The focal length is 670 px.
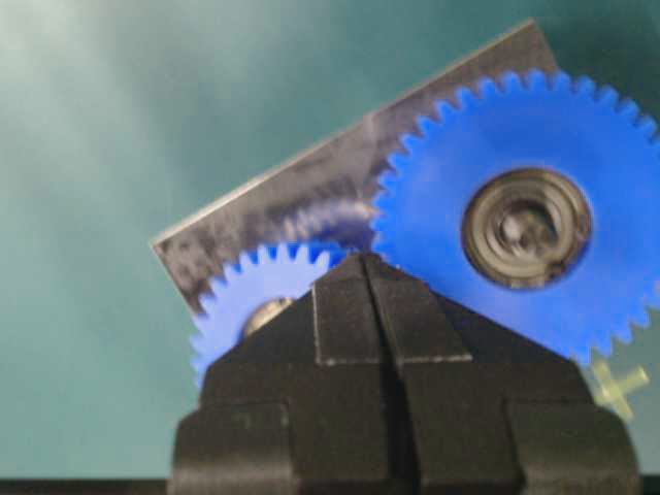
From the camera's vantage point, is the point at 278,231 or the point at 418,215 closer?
the point at 418,215

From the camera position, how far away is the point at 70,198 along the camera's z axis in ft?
0.846

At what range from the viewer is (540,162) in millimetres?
176

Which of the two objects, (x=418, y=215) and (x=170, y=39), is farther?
(x=170, y=39)

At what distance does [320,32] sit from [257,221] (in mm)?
68

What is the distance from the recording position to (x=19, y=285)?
27.0 cm

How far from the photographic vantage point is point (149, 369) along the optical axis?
272mm

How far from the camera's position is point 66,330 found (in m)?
0.272

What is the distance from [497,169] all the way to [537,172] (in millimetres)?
11

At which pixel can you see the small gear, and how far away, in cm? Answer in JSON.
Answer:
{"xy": [242, 294], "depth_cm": 19.2}

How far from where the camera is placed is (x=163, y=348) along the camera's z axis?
0.880 ft

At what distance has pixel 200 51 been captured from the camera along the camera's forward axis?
23.8cm

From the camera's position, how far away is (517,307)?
0.184m

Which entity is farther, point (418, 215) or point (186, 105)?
point (186, 105)

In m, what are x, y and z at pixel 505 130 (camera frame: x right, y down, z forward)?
(0.047, -0.033, 0.175)

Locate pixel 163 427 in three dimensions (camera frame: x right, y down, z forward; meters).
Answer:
(-0.067, 0.070, 0.277)

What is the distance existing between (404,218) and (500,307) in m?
0.036

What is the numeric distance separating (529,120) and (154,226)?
146 mm
